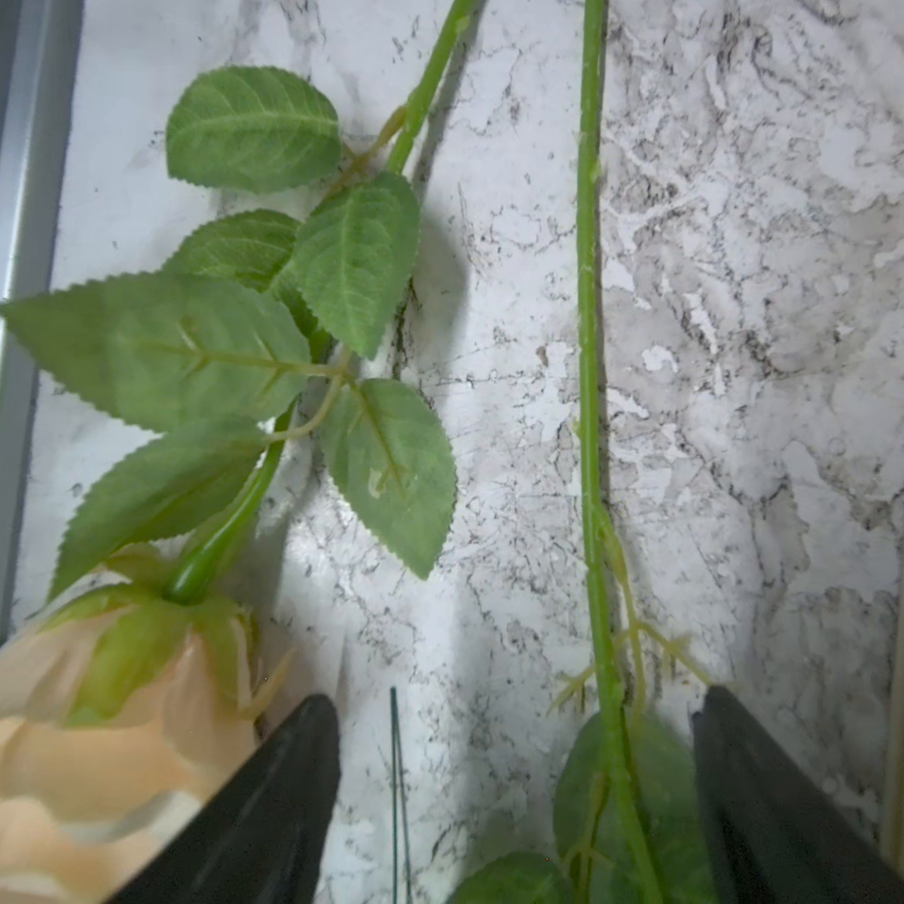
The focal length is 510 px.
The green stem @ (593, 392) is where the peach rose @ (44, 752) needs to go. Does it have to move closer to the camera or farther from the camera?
farther

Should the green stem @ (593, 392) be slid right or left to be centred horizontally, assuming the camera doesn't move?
left

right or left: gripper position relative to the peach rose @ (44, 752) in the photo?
right

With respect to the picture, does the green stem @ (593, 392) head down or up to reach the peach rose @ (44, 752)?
down

